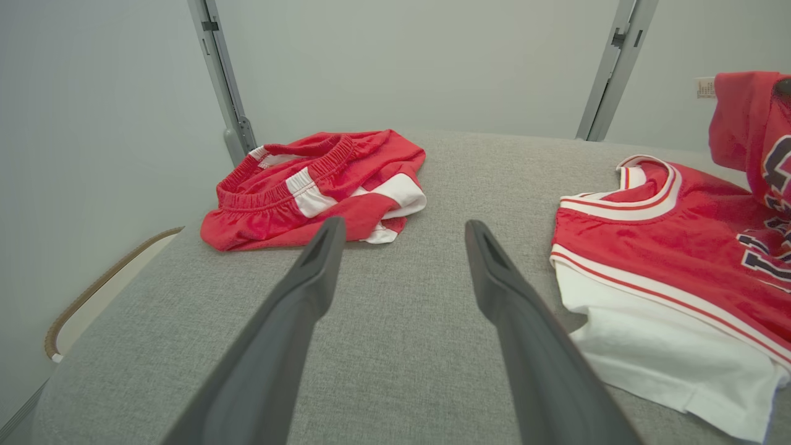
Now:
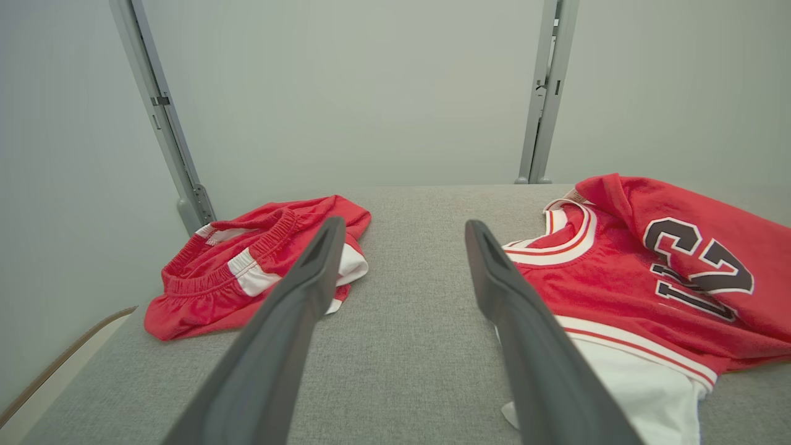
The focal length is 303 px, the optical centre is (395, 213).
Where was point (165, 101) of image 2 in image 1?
[214, 27]
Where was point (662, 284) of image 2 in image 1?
[751, 255]
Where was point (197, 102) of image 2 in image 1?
[244, 29]
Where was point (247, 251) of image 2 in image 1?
[306, 170]
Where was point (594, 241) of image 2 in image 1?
[676, 203]
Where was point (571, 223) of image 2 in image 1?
[654, 180]
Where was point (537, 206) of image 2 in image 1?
[608, 162]
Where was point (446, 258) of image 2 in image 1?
[507, 203]
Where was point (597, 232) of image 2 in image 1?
[680, 194]
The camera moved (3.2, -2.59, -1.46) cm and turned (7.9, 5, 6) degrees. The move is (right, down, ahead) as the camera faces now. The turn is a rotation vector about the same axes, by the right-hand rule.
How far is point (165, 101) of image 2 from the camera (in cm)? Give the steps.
In image 1: (214, 27)
Lens distortion: small
Corrected for the turn = (214, 27) rotated by (-7.9, -5, -6) degrees = (174, 92)
Parallax in x = 174 - 165 = 9 px, too small to triangulate
Depth by eye: about 78.7 cm
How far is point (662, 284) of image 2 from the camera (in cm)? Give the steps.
In image 1: (751, 255)
Lens distortion: too large to triangulate
Depth by eye: about 25.9 cm
